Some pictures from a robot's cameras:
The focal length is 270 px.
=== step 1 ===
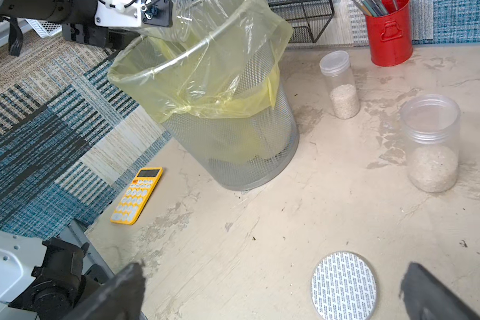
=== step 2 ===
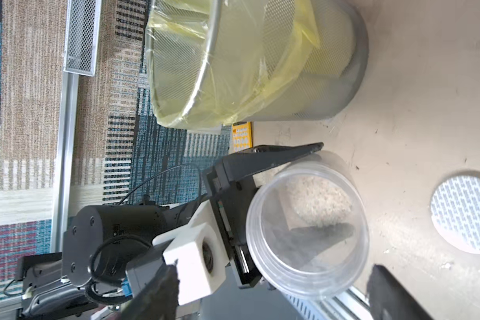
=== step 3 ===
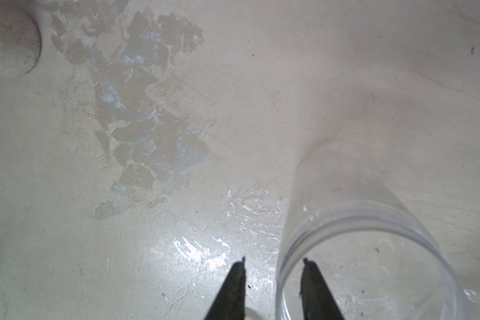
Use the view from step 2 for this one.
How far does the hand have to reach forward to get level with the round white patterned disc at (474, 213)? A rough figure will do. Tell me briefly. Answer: Something like 18 cm.
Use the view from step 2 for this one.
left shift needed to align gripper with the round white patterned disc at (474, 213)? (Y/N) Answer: N
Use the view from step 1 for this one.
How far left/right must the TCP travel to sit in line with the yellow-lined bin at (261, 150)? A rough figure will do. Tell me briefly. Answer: 3 cm to the left or so.
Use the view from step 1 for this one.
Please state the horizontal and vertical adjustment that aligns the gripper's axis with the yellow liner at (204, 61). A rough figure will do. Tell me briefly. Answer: It needs 9 cm to the left and 1 cm up.
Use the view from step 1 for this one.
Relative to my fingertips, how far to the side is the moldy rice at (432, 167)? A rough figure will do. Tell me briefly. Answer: Estimate: 20 cm to the right.
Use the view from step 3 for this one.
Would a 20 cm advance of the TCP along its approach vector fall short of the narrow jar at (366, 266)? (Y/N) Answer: N
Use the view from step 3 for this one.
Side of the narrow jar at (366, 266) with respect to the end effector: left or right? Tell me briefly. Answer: Hmm, right.
